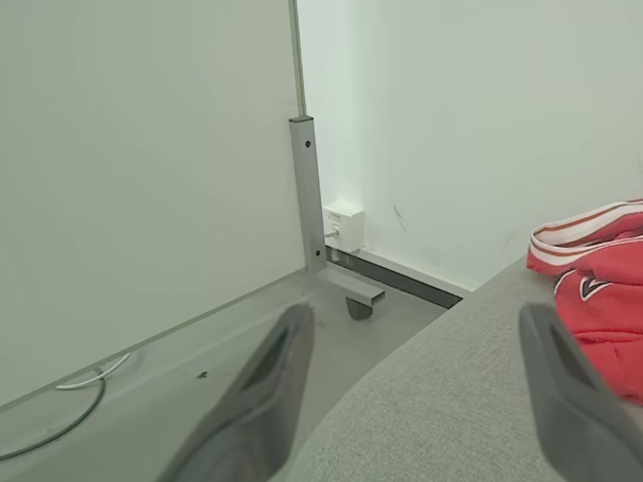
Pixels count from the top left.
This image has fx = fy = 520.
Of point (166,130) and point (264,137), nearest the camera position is point (166,130).
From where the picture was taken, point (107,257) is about 78.7 centimetres away.
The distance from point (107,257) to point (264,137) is 32.4 centimetres.
